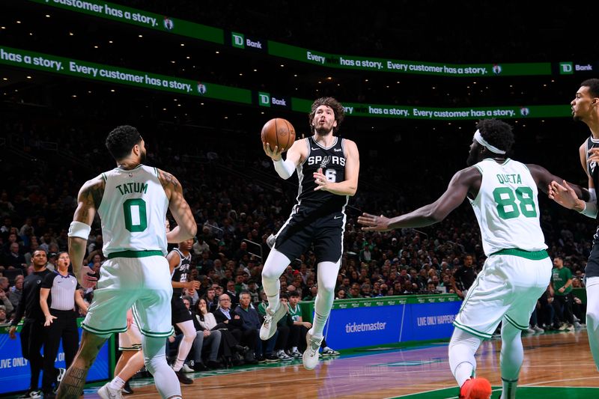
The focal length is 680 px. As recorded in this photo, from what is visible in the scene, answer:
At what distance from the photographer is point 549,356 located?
12.7 m

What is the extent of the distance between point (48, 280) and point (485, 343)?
420 inches

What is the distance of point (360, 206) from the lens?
30.2 metres

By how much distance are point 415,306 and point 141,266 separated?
552 inches

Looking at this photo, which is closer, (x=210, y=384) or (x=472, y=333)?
(x=472, y=333)

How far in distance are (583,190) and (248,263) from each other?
44.1 feet

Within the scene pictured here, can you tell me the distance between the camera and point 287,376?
11281 mm

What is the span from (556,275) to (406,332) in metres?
5.01

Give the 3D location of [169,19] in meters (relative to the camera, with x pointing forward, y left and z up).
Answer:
(26.89, 5.11, 7.09)

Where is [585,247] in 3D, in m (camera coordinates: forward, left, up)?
(29.28, -12.23, -2.05)

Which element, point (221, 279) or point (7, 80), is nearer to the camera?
point (221, 279)

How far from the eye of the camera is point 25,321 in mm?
10109

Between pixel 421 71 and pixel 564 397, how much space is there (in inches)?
1161

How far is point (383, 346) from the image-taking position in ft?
56.9

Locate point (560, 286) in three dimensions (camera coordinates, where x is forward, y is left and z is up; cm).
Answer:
(1961, -748, -249)

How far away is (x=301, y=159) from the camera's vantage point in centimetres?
738

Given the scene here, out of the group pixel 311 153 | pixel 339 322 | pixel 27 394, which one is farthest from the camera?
pixel 339 322

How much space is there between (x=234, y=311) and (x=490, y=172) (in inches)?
371

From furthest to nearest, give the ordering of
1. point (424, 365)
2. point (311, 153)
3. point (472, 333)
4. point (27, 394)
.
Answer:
point (424, 365)
point (27, 394)
point (311, 153)
point (472, 333)

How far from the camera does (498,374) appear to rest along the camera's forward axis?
9805 mm

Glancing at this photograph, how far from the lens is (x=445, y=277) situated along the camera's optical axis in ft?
70.8

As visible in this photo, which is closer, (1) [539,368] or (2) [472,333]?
(2) [472,333]

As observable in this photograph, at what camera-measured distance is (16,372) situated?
35.0 ft
